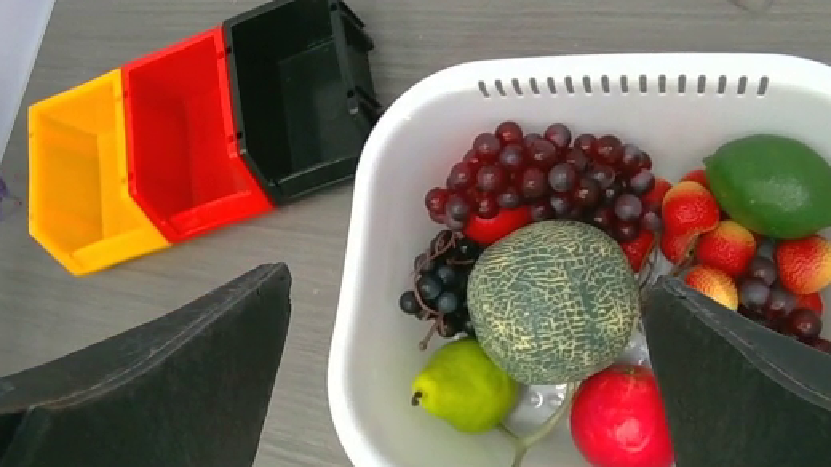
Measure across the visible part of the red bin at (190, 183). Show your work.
True span ≈ 18.2 cm
Edges: (158, 51), (210, 229)
Span in pixels = √((210 − 158)² + (229 − 51)²) = 185 px
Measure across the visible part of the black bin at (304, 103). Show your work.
True span ≈ 18.1 cm
Edges: (268, 3), (339, 181)
Span in pixels = √((339 − 268)² + (181 − 3)²) = 192 px
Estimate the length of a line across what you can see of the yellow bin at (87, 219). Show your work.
True span ≈ 18.3 cm
Edges: (59, 95), (108, 266)
Span in pixels = √((108 − 59)² + (266 − 95)²) = 178 px
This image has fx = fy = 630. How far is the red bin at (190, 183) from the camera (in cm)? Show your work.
Distance = focal length × true span ÷ span in pixels = 630 × 18.2 ÷ 185 = 62.0 cm
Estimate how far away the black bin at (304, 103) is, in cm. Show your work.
Distance = focal length × true span ÷ span in pixels = 630 × 18.1 ÷ 192 = 59.4 cm
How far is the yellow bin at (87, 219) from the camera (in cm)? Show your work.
Distance = focal length × true span ÷ span in pixels = 630 × 18.3 ÷ 178 = 64.8 cm
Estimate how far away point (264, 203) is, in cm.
58.5
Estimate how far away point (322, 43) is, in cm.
64.1
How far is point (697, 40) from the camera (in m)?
0.538
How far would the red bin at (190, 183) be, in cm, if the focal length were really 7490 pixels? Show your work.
Distance = focal length × true span ÷ span in pixels = 7490 × 18.2 ÷ 185 = 736.9 cm
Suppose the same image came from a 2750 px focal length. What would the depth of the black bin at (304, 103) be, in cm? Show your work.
Distance = focal length × true span ÷ span in pixels = 2750 × 18.1 ÷ 192 = 259.2 cm
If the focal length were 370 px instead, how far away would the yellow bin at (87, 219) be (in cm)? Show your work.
Distance = focal length × true span ÷ span in pixels = 370 × 18.3 ÷ 178 = 38.0 cm
